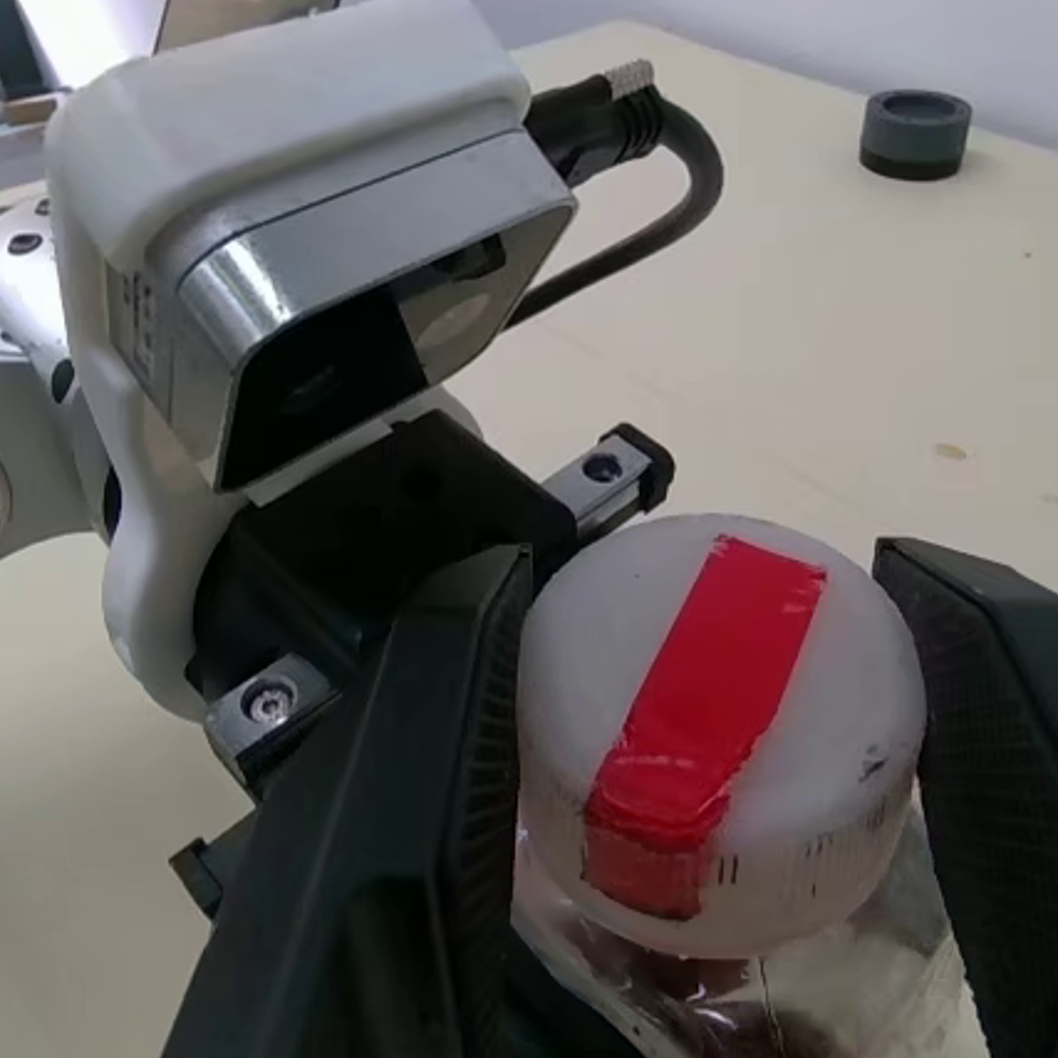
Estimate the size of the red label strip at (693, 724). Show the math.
Real span: about 3.4 cm
Opposite edges: (625, 902), (762, 549)
Apparent span = sqrt((762 - 625)^2 + (902 - 549)^2) = 379 px
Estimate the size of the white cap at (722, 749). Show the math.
Real span: about 4.1 cm
Opposite edges: (722, 516), (722, 955)
Apparent span = 955 - 516 = 439 px
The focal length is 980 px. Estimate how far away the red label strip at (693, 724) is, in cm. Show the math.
Depth = focal length * real span / apparent span = 980 * 3.4 / 379 = 8.8 cm
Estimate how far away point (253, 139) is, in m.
0.084
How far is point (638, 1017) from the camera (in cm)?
11.0
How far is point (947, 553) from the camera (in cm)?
9.3
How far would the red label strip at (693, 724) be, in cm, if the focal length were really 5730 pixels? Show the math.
Depth = focal length * real span / apparent span = 5730 * 3.4 / 379 = 51.4 cm
